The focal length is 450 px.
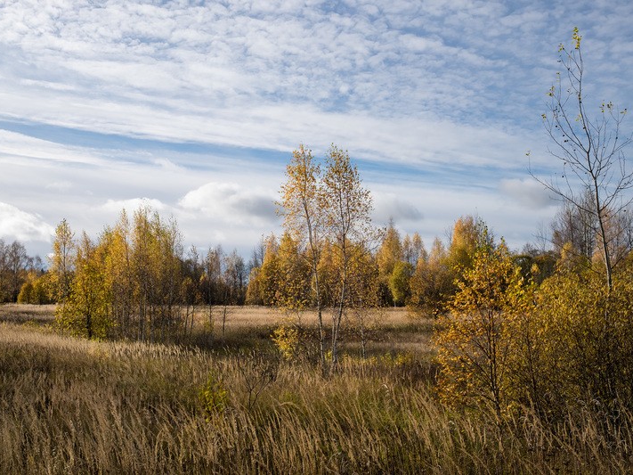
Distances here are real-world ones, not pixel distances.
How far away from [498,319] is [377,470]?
143 inches

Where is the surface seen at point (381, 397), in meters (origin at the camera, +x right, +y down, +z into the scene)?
(1.10, 2.72, 7.69)

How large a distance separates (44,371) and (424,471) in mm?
10378

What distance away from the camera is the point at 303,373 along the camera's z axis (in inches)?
386

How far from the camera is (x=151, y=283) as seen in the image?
29.3 m

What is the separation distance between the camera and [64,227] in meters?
35.1

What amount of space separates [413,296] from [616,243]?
21.7 metres

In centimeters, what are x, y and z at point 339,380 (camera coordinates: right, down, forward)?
(45, 279, 880)

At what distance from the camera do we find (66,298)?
25086mm

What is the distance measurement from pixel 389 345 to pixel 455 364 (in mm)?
20990

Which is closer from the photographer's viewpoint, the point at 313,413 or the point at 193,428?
the point at 193,428

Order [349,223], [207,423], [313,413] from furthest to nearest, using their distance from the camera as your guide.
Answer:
1. [349,223]
2. [313,413]
3. [207,423]

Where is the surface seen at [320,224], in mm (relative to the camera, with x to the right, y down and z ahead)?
(165, -511, 17430)

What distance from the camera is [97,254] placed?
1495 inches

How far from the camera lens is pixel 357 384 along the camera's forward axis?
7.99 meters

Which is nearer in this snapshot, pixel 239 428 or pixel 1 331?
pixel 239 428

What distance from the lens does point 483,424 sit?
5518 millimetres

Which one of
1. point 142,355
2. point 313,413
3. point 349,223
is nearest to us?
point 313,413

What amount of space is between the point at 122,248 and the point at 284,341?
1836 cm

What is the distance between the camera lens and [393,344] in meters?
27.4

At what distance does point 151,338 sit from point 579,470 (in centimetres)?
2894

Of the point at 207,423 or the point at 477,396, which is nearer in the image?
the point at 207,423

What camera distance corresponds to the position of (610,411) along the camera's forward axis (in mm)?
6947
